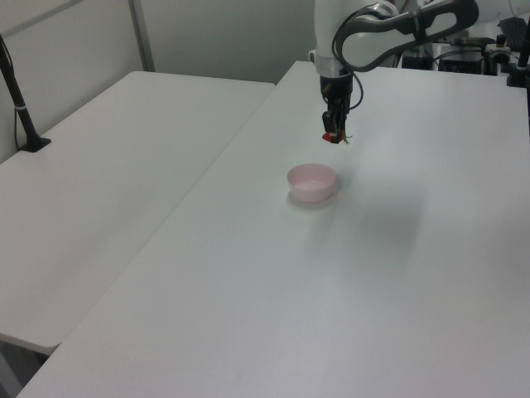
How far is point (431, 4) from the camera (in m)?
0.896
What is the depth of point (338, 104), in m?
1.168
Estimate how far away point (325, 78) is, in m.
1.140
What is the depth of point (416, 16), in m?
0.899
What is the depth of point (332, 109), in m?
1.160
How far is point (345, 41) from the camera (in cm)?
96.0
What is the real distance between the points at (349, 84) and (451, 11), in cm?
30.0
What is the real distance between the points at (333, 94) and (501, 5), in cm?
38.5
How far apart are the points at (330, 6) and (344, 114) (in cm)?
28.7
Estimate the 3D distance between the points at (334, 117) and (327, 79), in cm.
8.6
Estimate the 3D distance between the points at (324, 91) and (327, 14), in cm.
18.1
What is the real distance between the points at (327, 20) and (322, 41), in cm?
4.9
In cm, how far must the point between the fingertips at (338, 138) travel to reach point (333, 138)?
3.8
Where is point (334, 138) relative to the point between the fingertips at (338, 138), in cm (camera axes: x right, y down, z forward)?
-1.3, 0.4, -3.7
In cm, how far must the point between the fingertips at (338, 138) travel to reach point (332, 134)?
4.4
